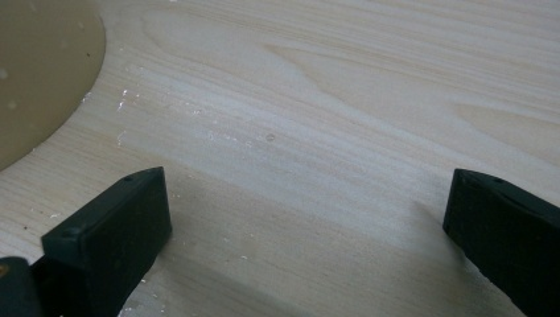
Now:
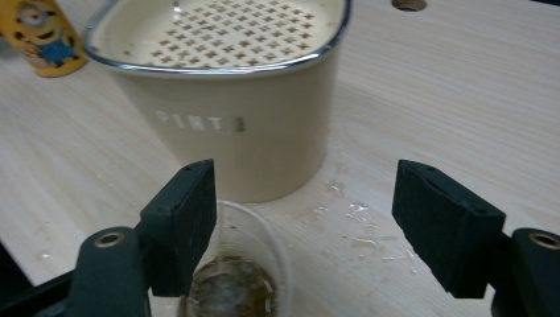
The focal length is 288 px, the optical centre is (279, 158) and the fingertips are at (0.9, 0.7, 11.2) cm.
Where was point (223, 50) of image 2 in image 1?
out of view
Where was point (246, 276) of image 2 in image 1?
out of view
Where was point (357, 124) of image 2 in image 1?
[166, 13]
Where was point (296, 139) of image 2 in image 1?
out of view
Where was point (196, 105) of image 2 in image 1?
out of view
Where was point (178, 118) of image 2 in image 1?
out of view
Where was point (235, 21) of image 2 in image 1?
out of view
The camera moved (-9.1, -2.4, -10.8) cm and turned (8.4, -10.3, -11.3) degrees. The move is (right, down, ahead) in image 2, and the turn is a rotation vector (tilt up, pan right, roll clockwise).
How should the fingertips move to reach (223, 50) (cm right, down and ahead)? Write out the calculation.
Same point in image 1: out of view, so can't triangulate
Depth by eye ≈ 18.0 cm
Right of the camera = (x − centre x) × depth ÷ focal length = (223 − 279) × 18.0 ÷ 288 = -3.5 cm
Down from the camera = (y − centre y) × depth ÷ focal length = (50 − 158) × 18.0 ÷ 288 = -6.8 cm
From the fingertips = (right, down, depth) − fingertips = (-3.5, -6.8, 18.0) − (0.9, 0.7, 11.2) = (-4.4, -7.5, 6.8) cm
Between the fingers? no
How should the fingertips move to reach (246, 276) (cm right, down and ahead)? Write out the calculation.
Same point in image 1: out of view, so can't triangulate
Depth by eye ≈ 16.1 cm
Right of the camera = (x − centre x) × depth ÷ focal length = (246 − 279) × 16.1 ÷ 288 = -1.8 cm
Down from the camera = (y − centre y) × depth ÷ focal length = (276 − 158) × 16.1 ÷ 288 = 6.6 cm
From the fingertips = (right, down, depth) − fingertips = (-1.8, 6.6, 16.1) − (0.9, 0.7, 11.2) = (-2.7, 5.9, 4.9) cm
Between the fingers? no
